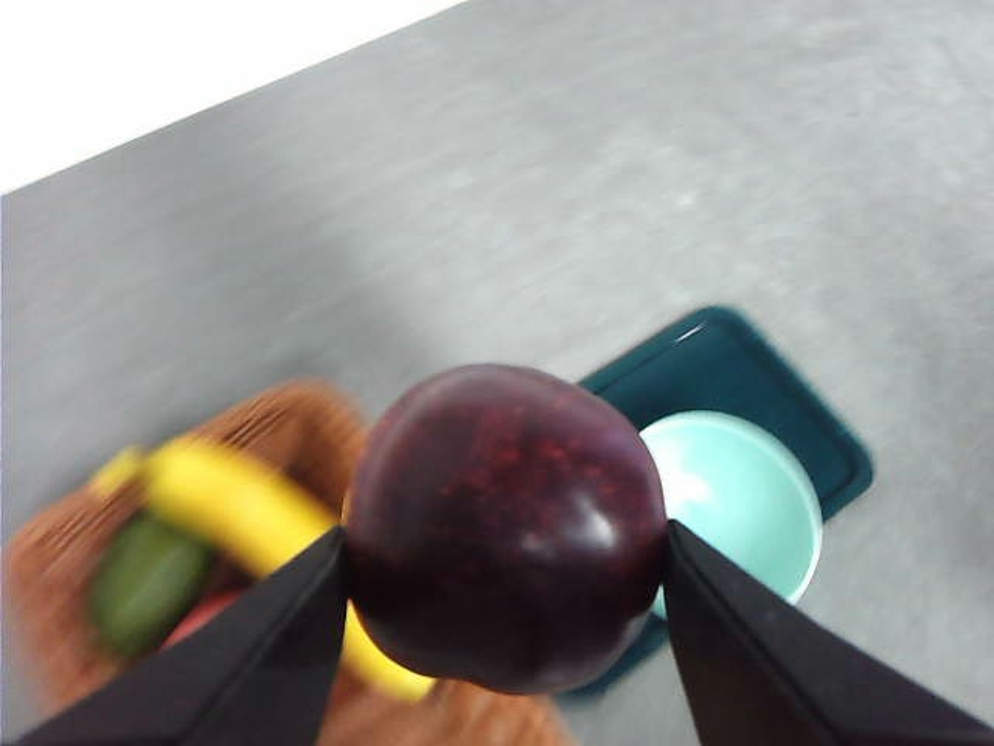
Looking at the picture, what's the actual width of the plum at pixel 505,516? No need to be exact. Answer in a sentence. My estimate is 5 cm.
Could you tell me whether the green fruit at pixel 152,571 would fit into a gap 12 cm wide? yes
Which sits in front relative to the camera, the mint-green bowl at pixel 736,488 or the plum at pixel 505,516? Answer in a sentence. The plum is nearer.
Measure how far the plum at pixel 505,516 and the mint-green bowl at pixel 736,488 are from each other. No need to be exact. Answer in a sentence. I get 37 cm.
